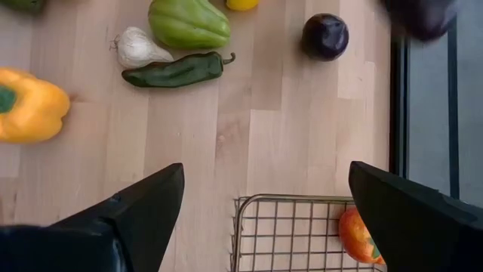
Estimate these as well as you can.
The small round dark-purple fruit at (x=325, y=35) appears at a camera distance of 341 mm.
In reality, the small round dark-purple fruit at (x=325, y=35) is 65 mm wide.
